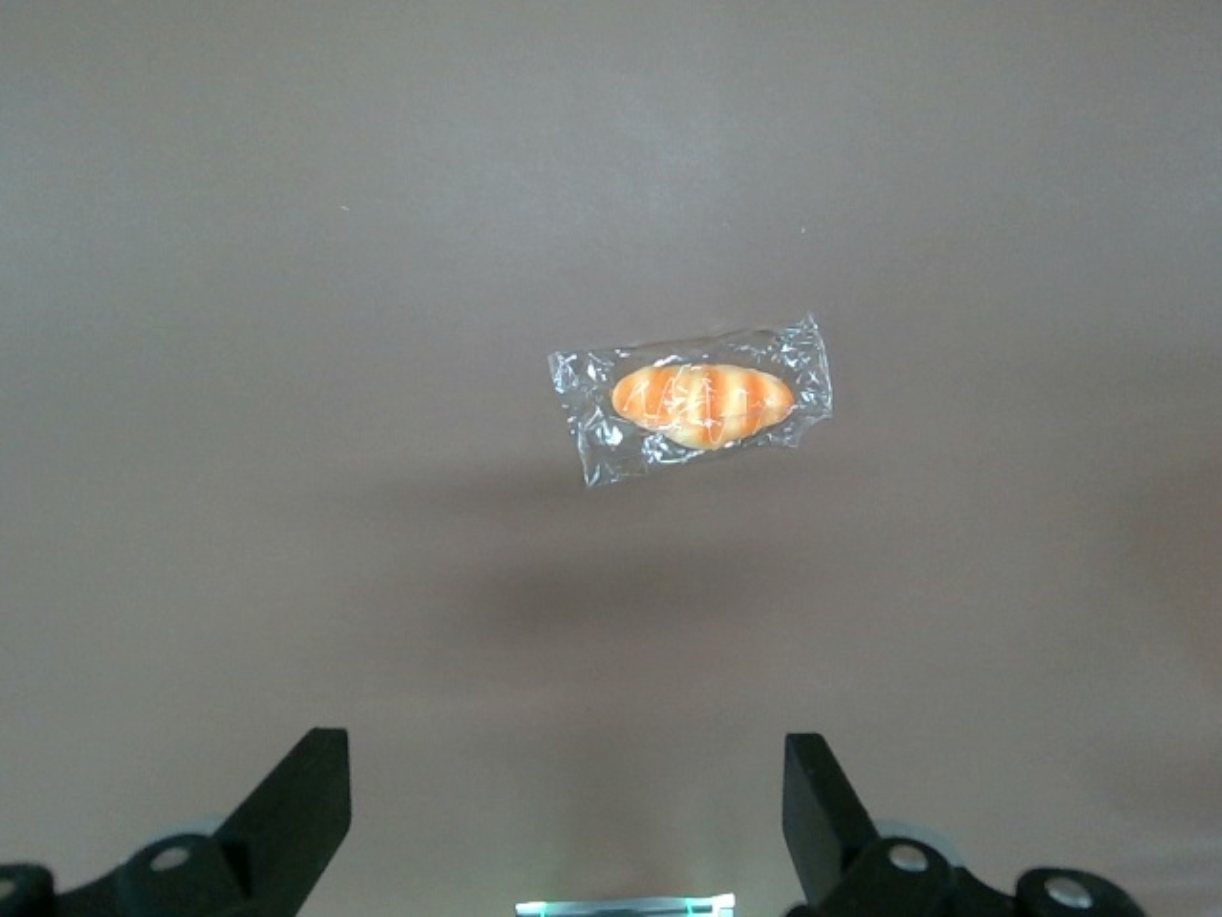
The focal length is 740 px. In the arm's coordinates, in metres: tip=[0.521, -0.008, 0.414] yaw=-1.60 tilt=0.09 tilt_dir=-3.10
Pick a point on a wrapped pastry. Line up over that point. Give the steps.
Wrapped pastry: pixel (697, 396)
Going straight down, the gripper lands at: (593, 401)
Gap right in the image ~ 0.078 m
Gap up in the image ~ 0.003 m
Image right, in the arm's axes = (cos(yaw), sin(yaw)) = (cos(-1.60), sin(-1.60)) = (-0.029, -1.000)
Image up, in the arm's axes = (-sin(yaw), cos(yaw)) = (1.000, -0.029)
Move = gap right * image right + gap up * image up = 0.078 * (-0.029, -1.000) + 0.003 * (1.000, -0.029) = (0.001, -0.078) m
Goal = tip + move = (0.521, -0.008) + (0.001, -0.078) = (0.522, -0.086) m
Distance to move = sqrt(0.001**2 + (-0.078)**2) = 0.078 m
Lined up already (within 0.02 m)? 0.078 >= 0.02, so no
